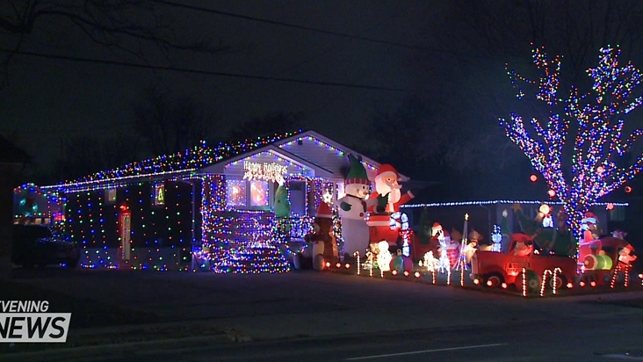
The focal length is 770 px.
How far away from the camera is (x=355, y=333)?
15283mm

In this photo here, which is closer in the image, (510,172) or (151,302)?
(151,302)

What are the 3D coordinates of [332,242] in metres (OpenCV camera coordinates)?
(0.39, 2.17, 27.43)

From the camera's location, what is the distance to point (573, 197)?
26.9 m

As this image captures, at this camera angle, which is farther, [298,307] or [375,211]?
[375,211]

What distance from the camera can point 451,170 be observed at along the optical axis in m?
50.9

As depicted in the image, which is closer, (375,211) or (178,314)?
(178,314)

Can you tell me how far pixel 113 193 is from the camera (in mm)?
32222

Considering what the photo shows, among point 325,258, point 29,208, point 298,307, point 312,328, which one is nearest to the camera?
point 312,328

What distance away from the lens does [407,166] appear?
56.1 meters

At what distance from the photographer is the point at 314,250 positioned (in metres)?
27.3

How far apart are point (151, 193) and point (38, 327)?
16.4 meters

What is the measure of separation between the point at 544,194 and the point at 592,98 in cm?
1428

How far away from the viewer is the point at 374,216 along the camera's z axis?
1090 inches

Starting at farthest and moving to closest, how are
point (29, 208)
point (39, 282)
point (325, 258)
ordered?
point (29, 208), point (325, 258), point (39, 282)

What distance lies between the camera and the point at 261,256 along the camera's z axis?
26983mm

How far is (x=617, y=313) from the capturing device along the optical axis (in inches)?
735

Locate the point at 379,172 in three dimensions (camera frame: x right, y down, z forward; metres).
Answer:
(2.19, -0.32, 29.32)

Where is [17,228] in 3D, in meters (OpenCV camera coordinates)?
(-11.72, 1.81, 29.67)

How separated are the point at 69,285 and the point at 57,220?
17220mm

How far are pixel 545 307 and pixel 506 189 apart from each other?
2125cm

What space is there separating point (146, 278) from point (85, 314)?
8.26 meters

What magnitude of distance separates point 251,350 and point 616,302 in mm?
11672
